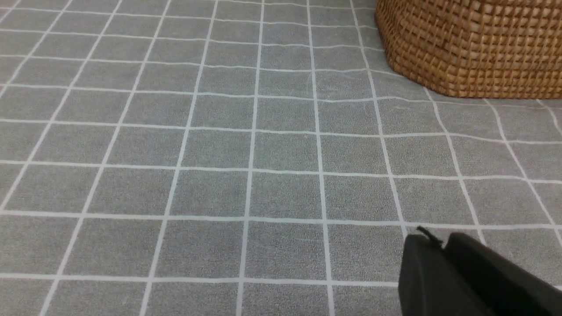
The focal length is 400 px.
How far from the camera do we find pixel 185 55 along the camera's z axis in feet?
1.162

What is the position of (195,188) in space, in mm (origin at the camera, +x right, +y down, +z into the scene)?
(-57, 16, 253)

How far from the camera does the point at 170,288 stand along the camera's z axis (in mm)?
207

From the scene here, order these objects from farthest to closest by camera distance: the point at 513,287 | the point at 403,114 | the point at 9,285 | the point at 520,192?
the point at 403,114 > the point at 520,192 > the point at 9,285 > the point at 513,287

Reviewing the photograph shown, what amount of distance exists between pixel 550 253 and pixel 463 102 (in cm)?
14.0

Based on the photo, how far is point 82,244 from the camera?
0.221 meters

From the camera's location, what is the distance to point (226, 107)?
30.9cm

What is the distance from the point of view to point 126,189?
0.816ft

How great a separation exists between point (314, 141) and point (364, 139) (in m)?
0.038

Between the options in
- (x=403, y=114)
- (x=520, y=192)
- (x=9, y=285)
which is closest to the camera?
(x=9, y=285)

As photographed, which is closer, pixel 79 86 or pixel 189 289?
pixel 189 289

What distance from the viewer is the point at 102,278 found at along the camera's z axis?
0.209 metres

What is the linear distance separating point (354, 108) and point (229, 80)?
0.106 meters

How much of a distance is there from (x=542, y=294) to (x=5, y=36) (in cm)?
43.3

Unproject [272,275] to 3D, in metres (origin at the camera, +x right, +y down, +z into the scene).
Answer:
(-0.006, 0.061, 0.215)

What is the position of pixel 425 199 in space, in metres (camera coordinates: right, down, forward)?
(0.092, 0.023, 0.259)

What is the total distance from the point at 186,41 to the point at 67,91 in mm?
114

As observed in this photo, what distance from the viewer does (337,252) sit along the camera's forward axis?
0.228m

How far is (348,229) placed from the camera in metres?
0.239

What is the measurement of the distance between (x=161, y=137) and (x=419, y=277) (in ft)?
0.748

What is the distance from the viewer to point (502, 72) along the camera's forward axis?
0.319m

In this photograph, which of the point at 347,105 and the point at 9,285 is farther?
the point at 347,105

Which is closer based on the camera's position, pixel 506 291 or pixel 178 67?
pixel 506 291
